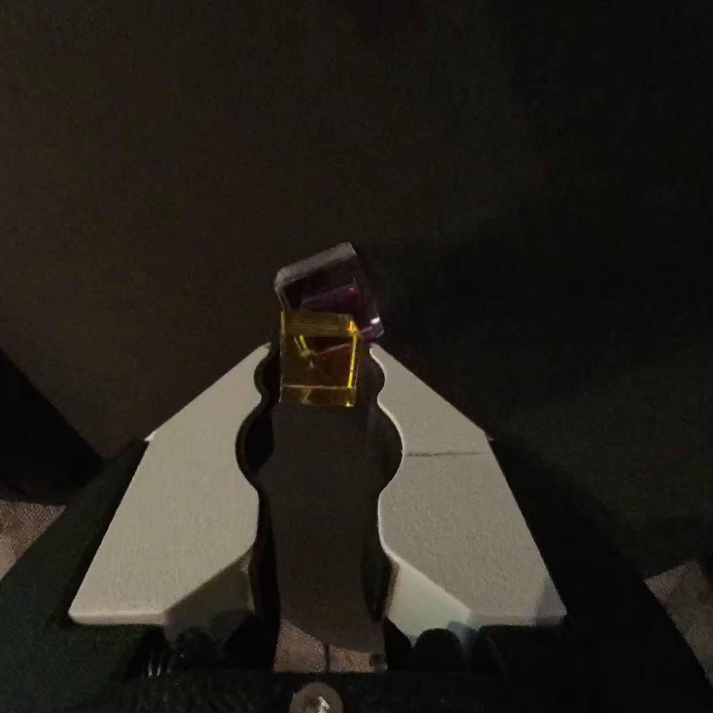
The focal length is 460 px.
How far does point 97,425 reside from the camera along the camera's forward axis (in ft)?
0.894

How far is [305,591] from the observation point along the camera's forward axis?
31.8 cm

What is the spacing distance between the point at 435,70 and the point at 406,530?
0.650 ft

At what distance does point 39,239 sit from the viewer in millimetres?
221

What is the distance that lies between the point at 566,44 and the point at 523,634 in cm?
22.9

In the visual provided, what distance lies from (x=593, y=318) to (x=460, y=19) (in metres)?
0.149

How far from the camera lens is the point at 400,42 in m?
0.201

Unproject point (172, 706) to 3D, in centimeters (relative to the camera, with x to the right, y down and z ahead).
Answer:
(-2.0, 3.8, 4.6)

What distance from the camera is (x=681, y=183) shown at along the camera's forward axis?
0.763 ft

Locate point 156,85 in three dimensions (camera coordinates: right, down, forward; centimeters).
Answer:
(-8.5, -11.3, 19.7)

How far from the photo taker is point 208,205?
218 millimetres

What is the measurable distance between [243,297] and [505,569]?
19.7cm

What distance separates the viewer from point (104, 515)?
0.074 m

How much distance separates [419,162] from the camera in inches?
8.60

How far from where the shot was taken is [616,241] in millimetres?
238

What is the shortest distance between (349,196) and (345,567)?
0.767ft

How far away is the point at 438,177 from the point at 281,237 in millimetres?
77

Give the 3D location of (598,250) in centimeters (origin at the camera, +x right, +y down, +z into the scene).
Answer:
(11.5, -5.0, 23.9)
